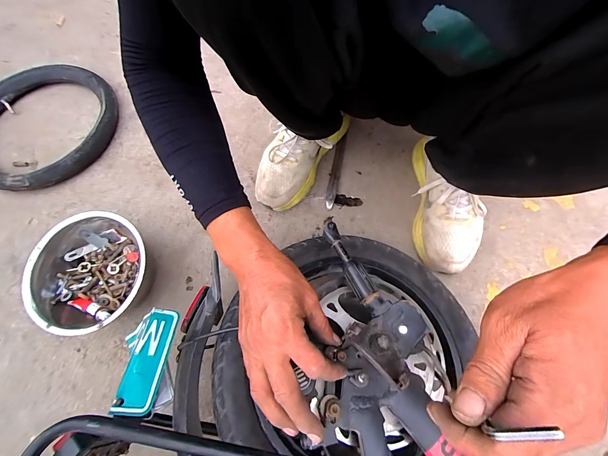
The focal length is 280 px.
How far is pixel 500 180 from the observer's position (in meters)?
0.296

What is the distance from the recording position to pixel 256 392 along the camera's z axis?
0.248 meters

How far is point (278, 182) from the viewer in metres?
0.500

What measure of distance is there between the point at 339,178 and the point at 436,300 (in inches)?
10.88

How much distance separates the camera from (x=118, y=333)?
459 mm

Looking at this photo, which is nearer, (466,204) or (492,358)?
(492,358)

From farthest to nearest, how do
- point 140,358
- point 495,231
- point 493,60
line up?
1. point 495,231
2. point 140,358
3. point 493,60

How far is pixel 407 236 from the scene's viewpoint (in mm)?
509

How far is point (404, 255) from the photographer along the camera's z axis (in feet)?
1.404

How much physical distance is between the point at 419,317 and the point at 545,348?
155 millimetres

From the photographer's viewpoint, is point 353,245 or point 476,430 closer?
point 476,430

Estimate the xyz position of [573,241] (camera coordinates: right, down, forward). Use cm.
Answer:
(48.8, 2.5, 51.0)

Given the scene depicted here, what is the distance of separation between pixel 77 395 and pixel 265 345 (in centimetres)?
38.7

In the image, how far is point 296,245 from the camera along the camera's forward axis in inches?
16.33

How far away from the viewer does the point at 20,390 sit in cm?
42.6

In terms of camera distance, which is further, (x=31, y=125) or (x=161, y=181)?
(x=31, y=125)

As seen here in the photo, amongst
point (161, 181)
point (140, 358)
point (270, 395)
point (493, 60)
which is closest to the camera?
point (493, 60)

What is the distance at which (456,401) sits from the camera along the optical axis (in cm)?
16.5

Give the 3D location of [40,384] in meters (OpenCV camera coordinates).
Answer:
(-0.403, 0.240, 0.430)

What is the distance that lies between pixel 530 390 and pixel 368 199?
0.419m

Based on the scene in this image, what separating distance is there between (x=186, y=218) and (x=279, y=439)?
1.314ft

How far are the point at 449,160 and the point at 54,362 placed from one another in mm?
668

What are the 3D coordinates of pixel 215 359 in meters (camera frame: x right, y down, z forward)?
(-0.102, 0.151, 0.322)
